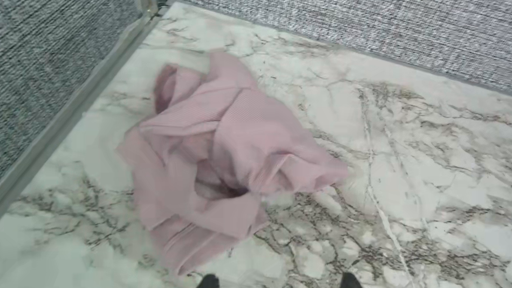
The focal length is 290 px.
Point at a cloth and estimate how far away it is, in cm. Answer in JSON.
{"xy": [214, 160], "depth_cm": 29.2}
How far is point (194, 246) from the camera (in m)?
0.275
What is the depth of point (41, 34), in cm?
34.3
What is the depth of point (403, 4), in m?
0.465
